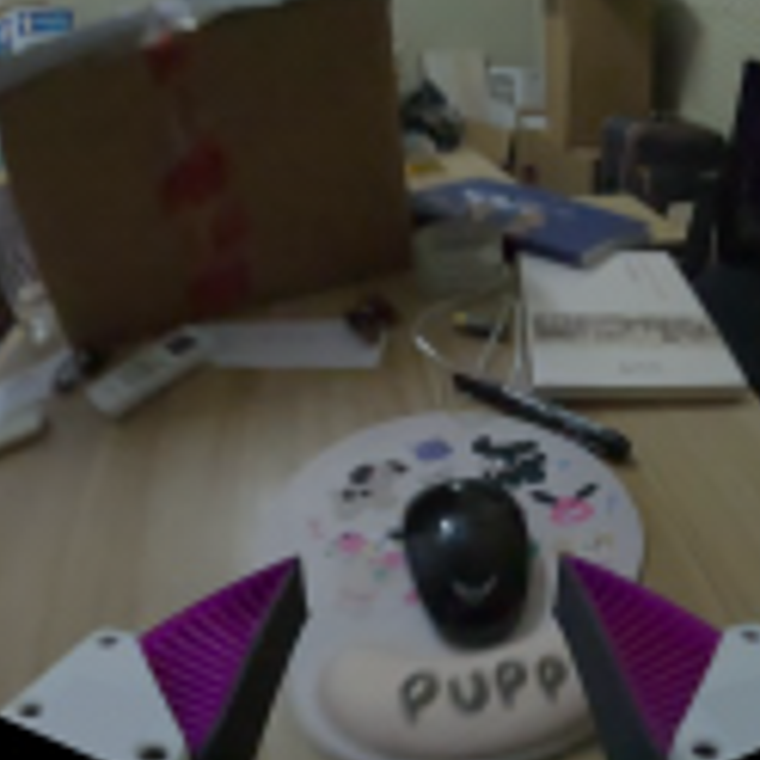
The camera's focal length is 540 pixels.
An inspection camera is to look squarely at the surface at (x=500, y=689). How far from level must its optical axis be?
88°.
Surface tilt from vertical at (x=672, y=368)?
89°.
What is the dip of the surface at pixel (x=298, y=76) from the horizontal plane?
89°.
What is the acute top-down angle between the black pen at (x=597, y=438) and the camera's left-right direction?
45°.
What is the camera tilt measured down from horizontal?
36°.
